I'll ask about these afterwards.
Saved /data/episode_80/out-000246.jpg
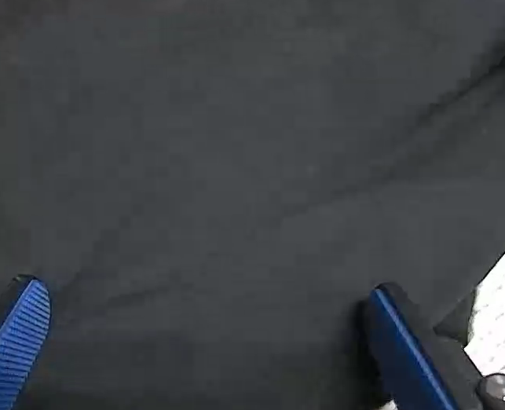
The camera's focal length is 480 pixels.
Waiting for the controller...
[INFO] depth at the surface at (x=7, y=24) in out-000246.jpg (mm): 155
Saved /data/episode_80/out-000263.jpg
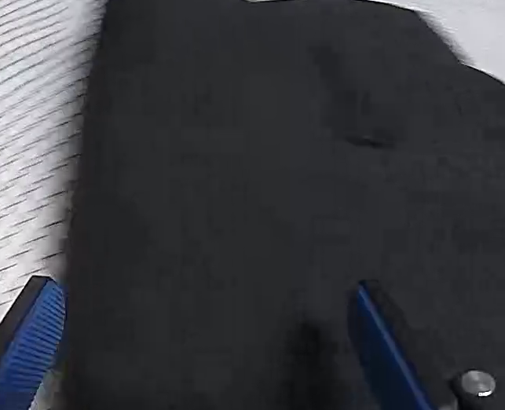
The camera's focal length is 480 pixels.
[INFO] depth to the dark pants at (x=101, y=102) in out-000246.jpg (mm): 154
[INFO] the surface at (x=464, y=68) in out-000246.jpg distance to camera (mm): 213
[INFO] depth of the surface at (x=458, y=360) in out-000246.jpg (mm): 88
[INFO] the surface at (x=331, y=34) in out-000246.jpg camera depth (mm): 201
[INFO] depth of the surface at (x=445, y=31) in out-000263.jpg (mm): 463
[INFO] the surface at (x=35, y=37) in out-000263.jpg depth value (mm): 269
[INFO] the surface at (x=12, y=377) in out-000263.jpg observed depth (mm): 86
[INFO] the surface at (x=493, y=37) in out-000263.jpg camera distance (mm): 504
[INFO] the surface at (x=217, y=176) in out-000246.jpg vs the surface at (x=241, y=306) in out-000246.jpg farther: surface at (x=217, y=176) in out-000246.jpg
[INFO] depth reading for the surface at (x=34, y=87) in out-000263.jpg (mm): 239
